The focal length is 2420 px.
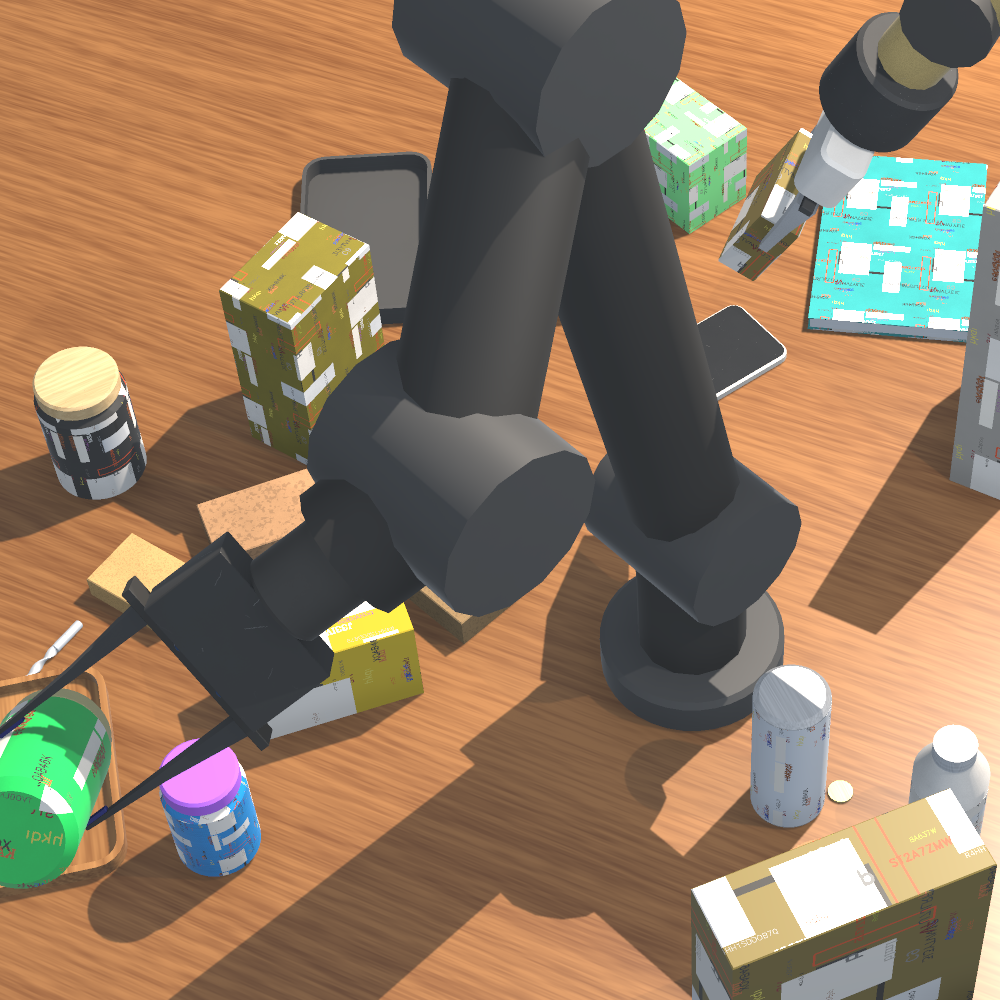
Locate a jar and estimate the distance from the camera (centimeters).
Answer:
(49, 785), 127.3 centimeters

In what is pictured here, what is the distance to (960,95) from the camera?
85.78 inches

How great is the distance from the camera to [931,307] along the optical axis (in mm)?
2002

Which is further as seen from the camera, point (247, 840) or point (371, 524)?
point (247, 840)

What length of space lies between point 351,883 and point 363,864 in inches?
0.67

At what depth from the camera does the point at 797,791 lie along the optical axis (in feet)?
5.50

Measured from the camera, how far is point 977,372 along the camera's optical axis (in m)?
1.80

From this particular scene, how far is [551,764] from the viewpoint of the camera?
5.788 feet

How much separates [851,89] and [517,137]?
0.38 metres

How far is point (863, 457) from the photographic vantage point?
192.5cm

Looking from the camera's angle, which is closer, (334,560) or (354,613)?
(334,560)

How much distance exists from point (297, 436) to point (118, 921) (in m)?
0.43

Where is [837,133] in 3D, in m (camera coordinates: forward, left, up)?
(1.550, -0.216, 0.235)

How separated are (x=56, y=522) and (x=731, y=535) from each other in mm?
605

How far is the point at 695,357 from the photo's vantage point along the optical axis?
4.867 feet

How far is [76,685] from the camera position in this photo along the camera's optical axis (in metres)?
1.83

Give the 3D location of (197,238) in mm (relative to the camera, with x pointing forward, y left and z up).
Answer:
(2130, 266, 230)
